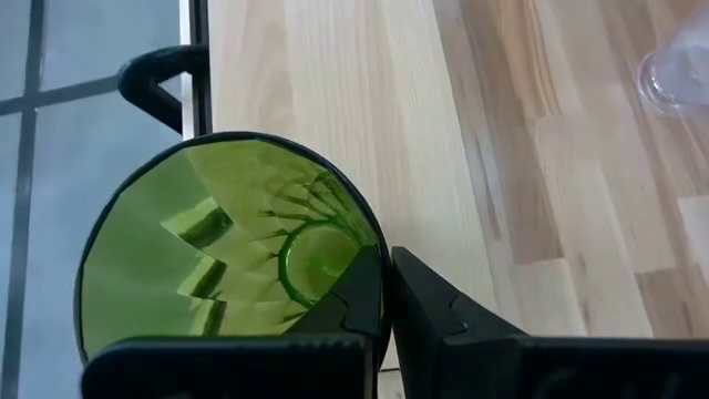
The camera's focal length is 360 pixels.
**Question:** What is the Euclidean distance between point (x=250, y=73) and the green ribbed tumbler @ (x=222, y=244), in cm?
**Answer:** 20.6 centimetres

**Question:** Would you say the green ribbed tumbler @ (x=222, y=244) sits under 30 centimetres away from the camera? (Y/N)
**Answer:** Y

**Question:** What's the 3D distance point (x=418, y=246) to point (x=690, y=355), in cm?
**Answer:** 21.6 centimetres

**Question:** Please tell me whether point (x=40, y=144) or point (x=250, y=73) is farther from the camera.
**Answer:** point (x=40, y=144)

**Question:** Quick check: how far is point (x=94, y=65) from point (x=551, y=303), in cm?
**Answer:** 179.9 centimetres

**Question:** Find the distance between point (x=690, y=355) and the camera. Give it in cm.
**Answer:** 3.5 centimetres

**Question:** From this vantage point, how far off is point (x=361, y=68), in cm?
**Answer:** 28.3 centimetres

